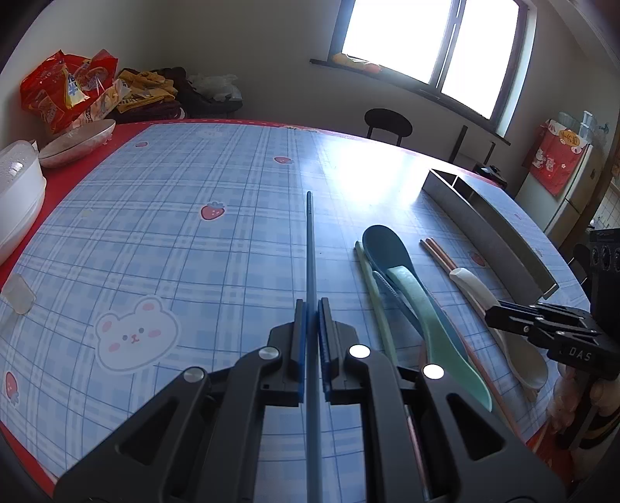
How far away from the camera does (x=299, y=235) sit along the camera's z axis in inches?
8.69

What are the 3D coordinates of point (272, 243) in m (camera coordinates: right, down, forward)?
(-0.033, -0.005, 0.207)

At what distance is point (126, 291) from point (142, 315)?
0.027 m

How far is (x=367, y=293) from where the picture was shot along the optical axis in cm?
18.6

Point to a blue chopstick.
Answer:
[310, 240]

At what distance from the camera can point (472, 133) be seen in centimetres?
120.4

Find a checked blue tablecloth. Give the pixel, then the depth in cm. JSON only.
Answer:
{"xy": [174, 232], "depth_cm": 19.1}

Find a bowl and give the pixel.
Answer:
(78, 141)

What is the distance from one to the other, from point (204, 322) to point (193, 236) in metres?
0.087

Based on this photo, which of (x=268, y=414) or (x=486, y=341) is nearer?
(x=268, y=414)

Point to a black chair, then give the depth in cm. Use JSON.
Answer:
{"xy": [388, 122], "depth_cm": 100.1}

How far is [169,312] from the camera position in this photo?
0.137 m

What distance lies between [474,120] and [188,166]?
1.704 m

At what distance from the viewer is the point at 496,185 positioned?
2.034 ft

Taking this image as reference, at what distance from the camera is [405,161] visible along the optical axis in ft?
1.562

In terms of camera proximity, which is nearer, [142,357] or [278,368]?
[278,368]

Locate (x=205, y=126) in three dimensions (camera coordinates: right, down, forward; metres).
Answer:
(-0.217, -0.255, 0.418)

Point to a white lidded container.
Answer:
[16, 194]

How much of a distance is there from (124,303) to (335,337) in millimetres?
149

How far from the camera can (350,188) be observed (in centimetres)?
31.4

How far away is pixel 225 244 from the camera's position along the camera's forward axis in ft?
0.637

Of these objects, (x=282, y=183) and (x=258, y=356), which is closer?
(x=258, y=356)
